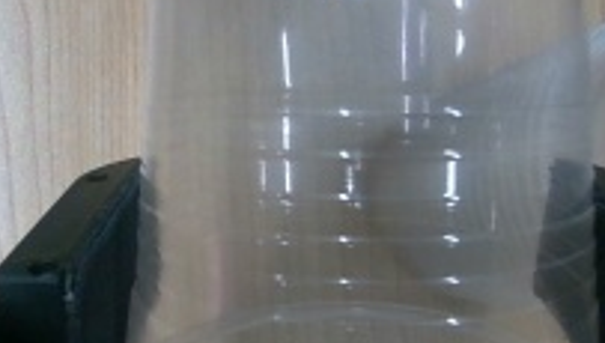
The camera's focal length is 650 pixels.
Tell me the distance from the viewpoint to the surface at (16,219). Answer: 18.7 cm
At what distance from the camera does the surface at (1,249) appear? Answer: 18.4 cm
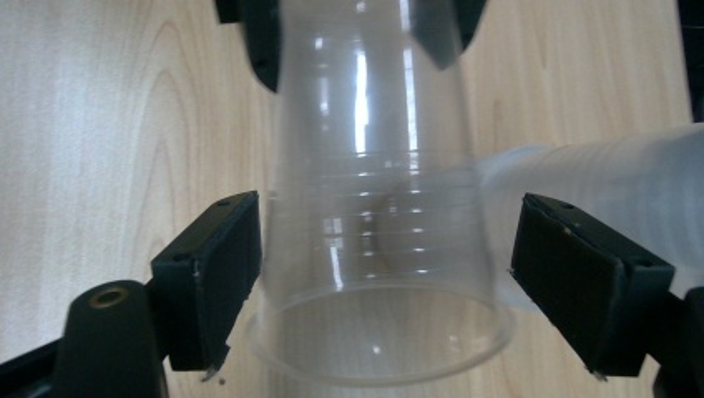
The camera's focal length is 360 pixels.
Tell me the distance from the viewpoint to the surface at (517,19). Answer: 29.1 cm
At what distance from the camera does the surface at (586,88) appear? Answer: 31.2 cm
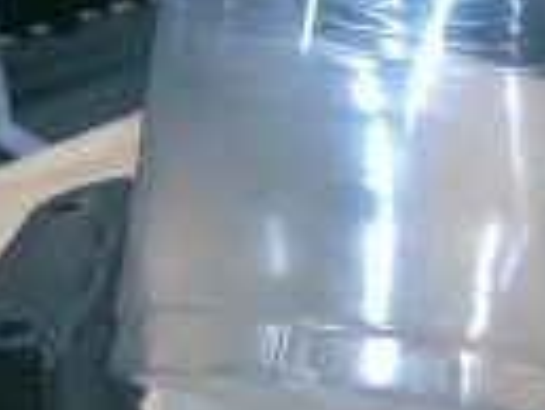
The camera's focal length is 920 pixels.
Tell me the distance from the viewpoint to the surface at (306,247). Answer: 7.5 cm
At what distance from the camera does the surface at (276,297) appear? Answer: 7.5 cm
